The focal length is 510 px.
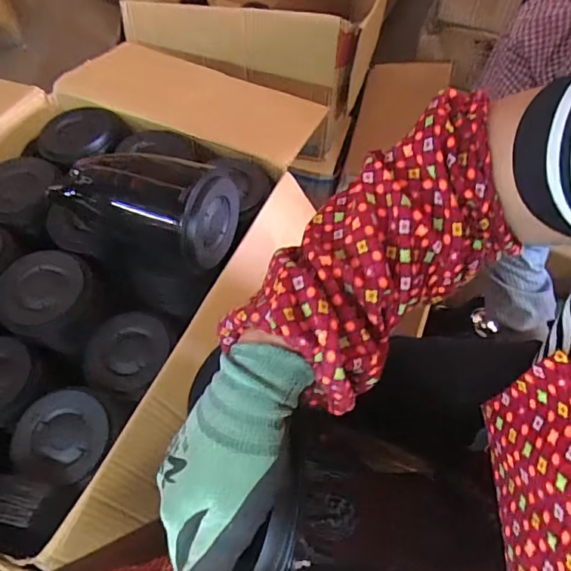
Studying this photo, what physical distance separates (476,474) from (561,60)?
85.0 cm

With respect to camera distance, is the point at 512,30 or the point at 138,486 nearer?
the point at 138,486

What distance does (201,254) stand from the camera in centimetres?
61.1

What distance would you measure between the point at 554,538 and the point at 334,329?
0.155 metres

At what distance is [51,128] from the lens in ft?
2.638

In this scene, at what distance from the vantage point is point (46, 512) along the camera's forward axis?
1.711 ft

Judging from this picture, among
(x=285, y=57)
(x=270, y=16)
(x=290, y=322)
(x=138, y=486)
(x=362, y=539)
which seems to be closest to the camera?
(x=290, y=322)

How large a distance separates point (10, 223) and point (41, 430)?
0.306 metres

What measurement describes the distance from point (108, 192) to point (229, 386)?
0.434 meters

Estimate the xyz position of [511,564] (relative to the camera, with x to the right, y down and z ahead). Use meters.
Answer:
(0.131, 0.161, 0.292)

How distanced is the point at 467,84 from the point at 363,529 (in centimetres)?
157.3

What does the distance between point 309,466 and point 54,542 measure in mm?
325

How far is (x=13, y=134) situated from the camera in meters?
0.825

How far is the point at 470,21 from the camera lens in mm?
1416

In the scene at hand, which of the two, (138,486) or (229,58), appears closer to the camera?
(138,486)

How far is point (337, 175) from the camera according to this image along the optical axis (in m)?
1.227

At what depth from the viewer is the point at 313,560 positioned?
11.92 inches

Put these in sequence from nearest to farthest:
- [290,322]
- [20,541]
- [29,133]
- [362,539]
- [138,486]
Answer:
[290,322], [362,539], [20,541], [138,486], [29,133]

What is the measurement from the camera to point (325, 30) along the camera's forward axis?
100.2 centimetres

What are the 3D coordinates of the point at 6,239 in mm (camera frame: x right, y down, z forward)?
(-392, -64, 711)

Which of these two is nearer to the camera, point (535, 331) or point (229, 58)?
point (535, 331)

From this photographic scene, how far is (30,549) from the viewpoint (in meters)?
0.500

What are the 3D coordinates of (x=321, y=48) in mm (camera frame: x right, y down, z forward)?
(75, -497, 1061)
